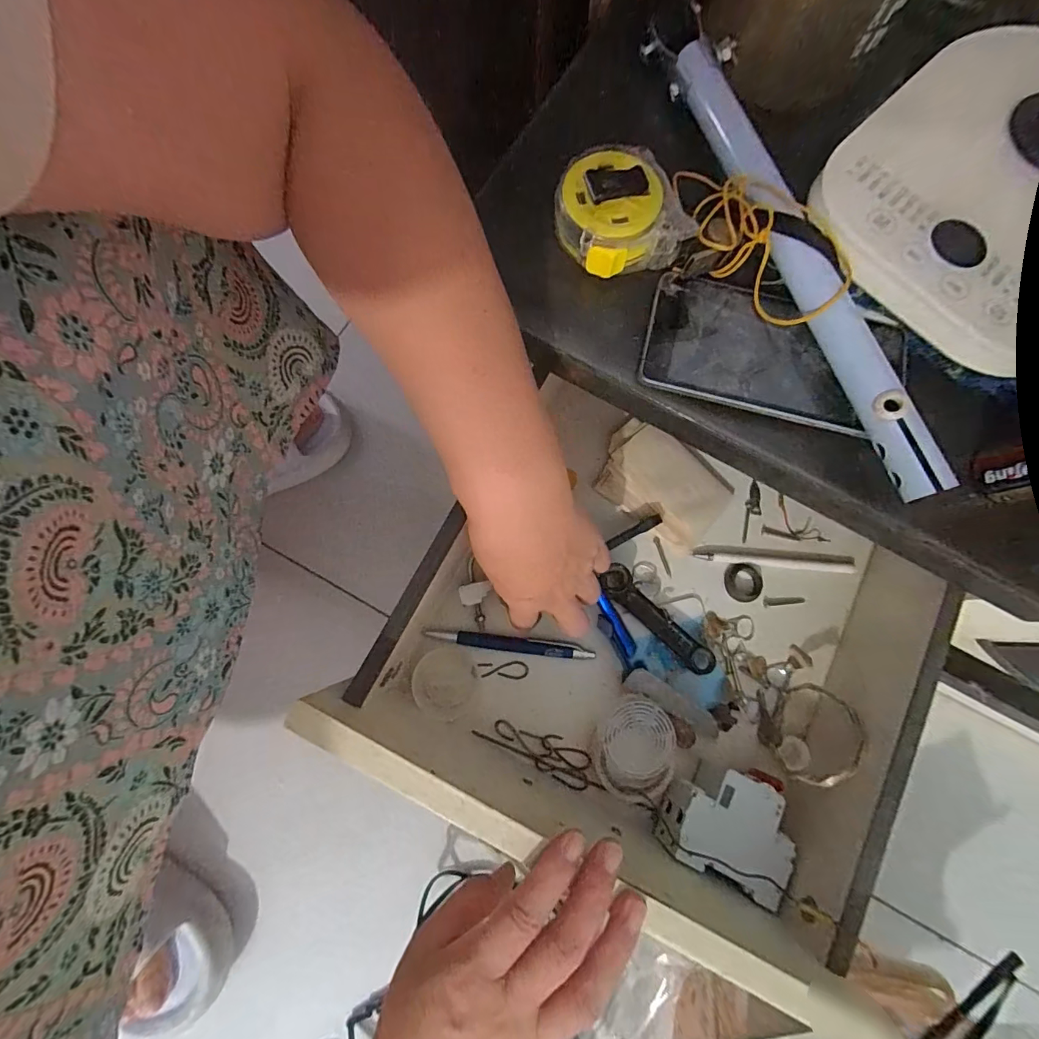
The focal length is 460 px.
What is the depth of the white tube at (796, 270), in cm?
25.1
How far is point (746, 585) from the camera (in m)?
0.373
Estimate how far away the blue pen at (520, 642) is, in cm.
35.8
